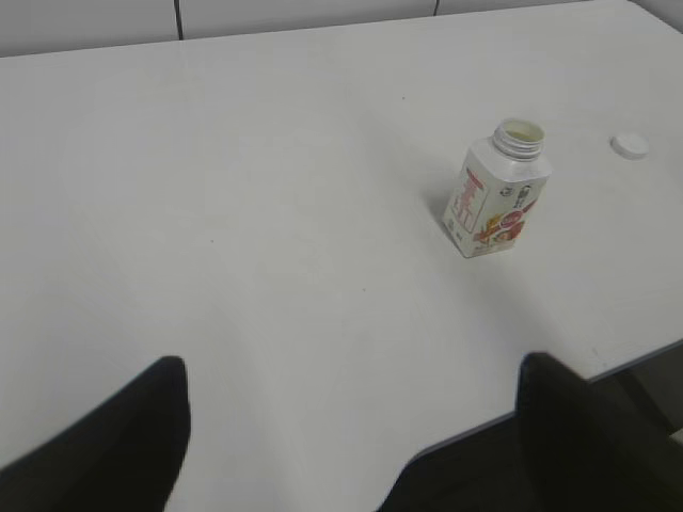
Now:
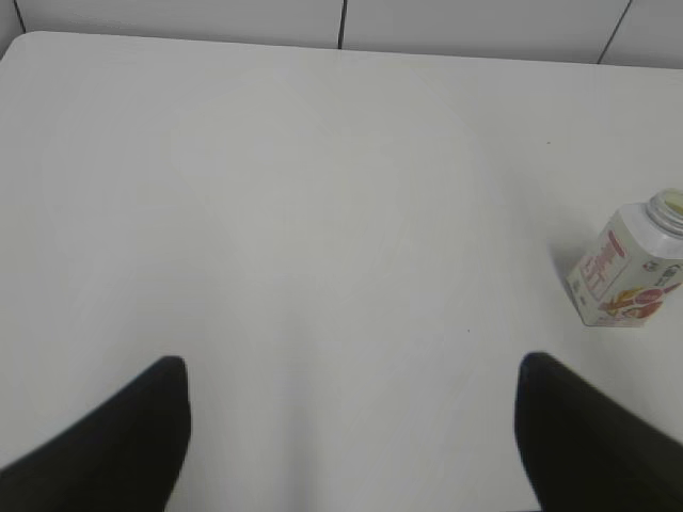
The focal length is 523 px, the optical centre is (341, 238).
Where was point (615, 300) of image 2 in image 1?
[484, 229]
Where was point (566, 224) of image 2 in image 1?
[432, 171]
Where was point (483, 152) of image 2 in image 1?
[346, 118]
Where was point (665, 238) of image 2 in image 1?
[513, 164]
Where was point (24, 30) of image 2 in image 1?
out of view
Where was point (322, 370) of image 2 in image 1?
[233, 364]
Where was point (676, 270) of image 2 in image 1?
[528, 190]
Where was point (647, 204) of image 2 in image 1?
[492, 137]
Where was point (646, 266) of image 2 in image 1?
[502, 192]
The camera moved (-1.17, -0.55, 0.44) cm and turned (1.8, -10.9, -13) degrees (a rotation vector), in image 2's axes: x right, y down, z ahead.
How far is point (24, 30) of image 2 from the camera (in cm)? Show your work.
Match in image 1: out of view, so can't triangulate
Estimated depth ≈ 66.4 cm
